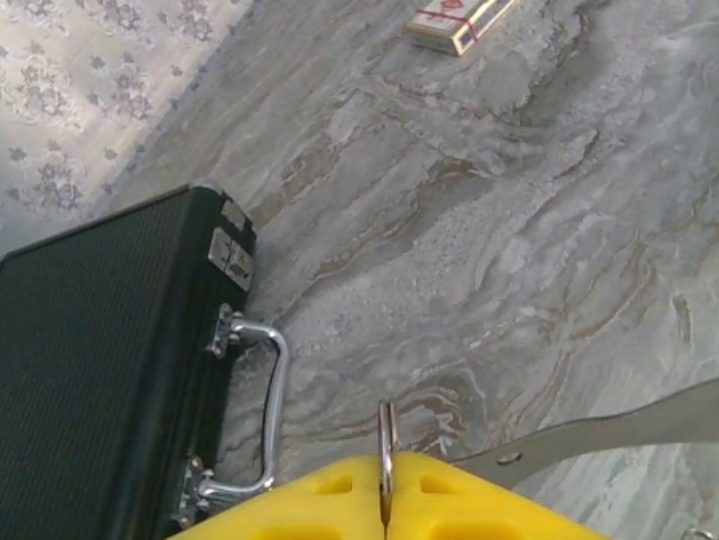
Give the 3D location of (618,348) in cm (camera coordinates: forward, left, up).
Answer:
(28.4, -11.8, -3.6)

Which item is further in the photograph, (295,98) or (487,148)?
(295,98)

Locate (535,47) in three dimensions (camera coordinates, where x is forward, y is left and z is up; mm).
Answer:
(430, -123, 155)

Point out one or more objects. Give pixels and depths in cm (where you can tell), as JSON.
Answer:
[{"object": "chrome handle", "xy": [273, 398], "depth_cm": 35.0}, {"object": "keyring", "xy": [686, 433]}]

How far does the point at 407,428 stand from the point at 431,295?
7.7 cm

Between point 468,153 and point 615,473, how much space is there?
0.219 metres

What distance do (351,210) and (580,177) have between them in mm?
150

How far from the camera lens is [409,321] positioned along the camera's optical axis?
0.349 metres

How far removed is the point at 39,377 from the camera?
0.369m

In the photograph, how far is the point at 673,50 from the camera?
36.8 centimetres

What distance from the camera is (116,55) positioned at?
60.8 centimetres

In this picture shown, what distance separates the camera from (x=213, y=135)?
57.4 centimetres

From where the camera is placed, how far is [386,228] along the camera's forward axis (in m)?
0.399

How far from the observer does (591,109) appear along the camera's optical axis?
0.373 meters

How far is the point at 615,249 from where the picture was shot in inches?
12.31

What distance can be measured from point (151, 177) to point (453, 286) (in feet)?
1.162

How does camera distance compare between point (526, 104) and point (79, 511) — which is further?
point (526, 104)

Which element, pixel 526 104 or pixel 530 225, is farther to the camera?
pixel 526 104
